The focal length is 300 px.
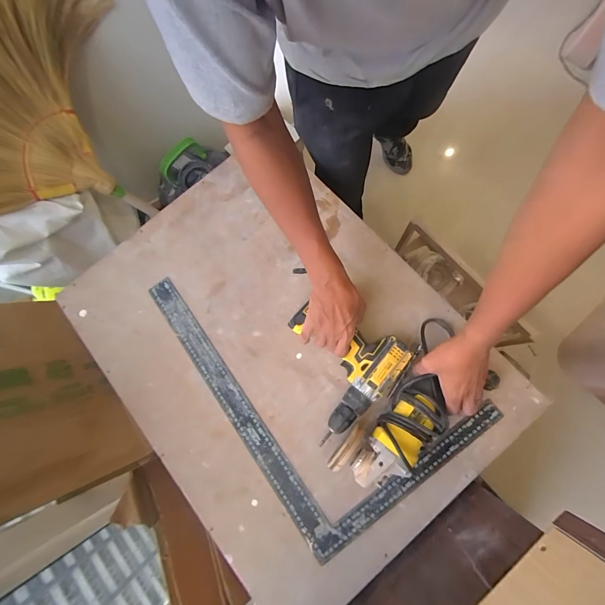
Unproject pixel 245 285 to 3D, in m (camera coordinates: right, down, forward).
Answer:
(-0.120, -0.036, 0.638)

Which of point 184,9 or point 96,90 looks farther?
point 96,90

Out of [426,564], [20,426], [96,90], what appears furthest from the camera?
[96,90]

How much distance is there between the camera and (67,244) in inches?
28.20

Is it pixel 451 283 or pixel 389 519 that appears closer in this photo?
pixel 389 519

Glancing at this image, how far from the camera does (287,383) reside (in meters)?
0.583

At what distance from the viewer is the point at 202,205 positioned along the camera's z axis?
27.07 inches

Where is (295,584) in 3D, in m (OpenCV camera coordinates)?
(-0.012, 0.474, 0.512)

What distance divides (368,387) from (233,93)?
0.460 m

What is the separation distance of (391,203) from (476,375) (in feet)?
3.682

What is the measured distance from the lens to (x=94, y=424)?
690mm

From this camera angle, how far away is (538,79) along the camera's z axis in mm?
1225

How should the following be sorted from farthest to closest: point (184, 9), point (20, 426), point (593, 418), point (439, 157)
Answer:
point (439, 157) → point (593, 418) → point (20, 426) → point (184, 9)

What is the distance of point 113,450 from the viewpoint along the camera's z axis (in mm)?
669

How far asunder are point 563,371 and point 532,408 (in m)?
0.812

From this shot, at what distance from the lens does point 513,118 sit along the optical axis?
1.259 m

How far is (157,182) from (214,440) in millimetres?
925

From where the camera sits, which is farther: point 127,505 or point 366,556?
point 127,505

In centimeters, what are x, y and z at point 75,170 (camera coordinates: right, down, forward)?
(-54.9, -32.0, 73.7)

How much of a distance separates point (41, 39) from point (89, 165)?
0.248 meters

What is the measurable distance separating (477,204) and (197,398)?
1319 millimetres

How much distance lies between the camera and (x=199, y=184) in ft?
2.300

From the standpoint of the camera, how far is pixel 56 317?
80.7 cm
